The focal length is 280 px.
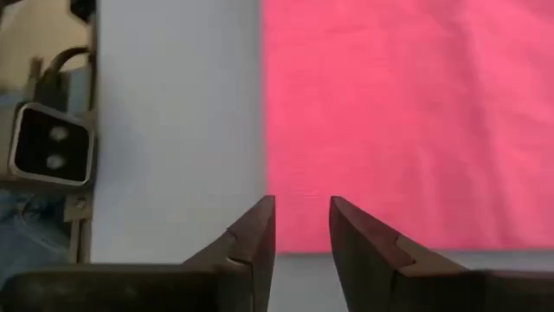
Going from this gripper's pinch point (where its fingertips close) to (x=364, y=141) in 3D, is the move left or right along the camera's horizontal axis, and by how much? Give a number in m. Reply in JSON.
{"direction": "right", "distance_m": 0.037}

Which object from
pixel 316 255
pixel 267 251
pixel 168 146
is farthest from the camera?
pixel 168 146

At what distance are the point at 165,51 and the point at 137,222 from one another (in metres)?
0.12

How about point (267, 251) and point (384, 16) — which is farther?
point (384, 16)

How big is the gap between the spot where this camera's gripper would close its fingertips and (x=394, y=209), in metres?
0.06

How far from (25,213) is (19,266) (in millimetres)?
35

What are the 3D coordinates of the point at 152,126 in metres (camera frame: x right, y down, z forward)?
(-0.087, -0.021, 0.194)

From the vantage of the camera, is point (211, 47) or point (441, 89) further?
point (211, 47)

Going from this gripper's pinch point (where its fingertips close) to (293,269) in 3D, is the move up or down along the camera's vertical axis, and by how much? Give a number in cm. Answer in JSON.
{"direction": "down", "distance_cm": 4.2}

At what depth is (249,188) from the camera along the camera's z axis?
168 mm

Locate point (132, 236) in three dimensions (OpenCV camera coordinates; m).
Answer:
(-0.093, 0.050, 0.179)

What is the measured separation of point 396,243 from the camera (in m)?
0.07

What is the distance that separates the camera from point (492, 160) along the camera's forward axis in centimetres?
13.8

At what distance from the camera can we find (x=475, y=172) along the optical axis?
139 millimetres

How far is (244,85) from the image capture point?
185 mm

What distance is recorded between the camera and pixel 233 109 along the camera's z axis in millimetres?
183

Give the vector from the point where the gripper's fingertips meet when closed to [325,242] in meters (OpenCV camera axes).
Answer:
(0.015, 0.027, 0.041)

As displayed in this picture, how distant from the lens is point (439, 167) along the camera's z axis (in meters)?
0.14

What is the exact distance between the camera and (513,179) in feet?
0.44

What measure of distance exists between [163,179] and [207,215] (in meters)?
0.04

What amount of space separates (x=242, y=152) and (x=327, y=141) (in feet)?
0.17

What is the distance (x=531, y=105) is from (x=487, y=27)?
0.161 feet

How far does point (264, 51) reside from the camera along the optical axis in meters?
0.19

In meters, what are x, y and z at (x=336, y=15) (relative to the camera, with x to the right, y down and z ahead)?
(0.037, -0.090, 0.179)

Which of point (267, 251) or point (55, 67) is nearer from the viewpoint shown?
point (267, 251)

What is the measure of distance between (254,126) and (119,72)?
0.395 ft

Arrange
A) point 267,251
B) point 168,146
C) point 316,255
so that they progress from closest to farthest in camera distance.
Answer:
point 267,251
point 316,255
point 168,146
